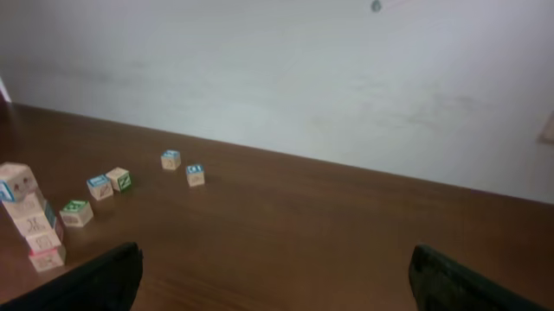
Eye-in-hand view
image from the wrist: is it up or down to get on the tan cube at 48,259 Down
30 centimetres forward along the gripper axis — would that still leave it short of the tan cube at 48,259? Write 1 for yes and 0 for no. 0
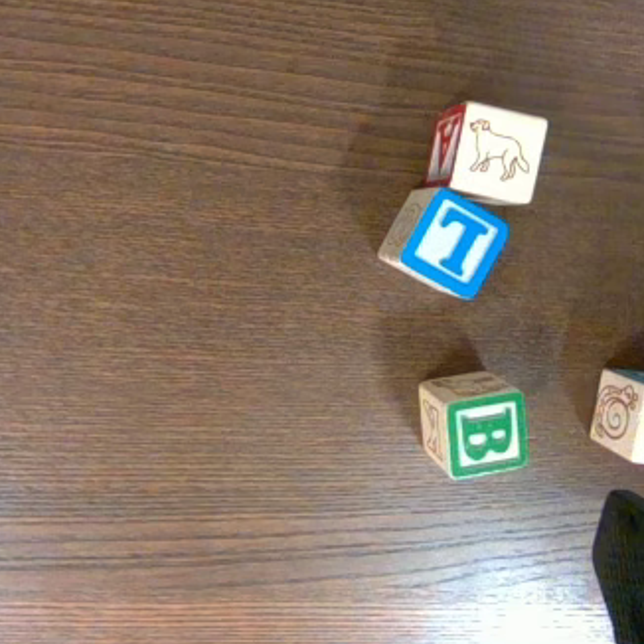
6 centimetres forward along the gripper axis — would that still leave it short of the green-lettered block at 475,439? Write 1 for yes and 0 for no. 1
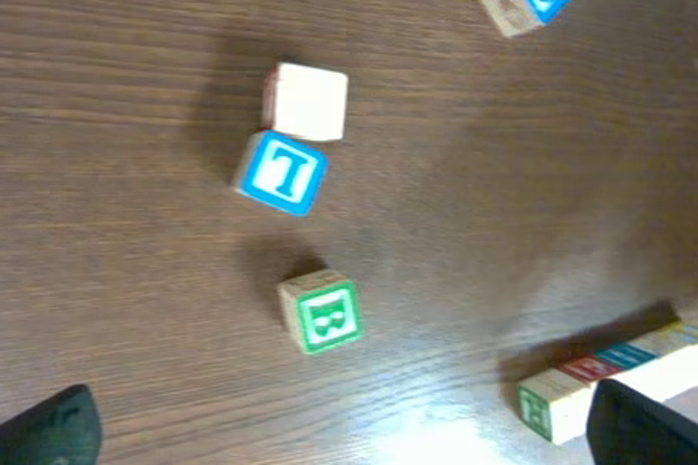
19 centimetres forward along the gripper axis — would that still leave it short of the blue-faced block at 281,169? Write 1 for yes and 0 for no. 0
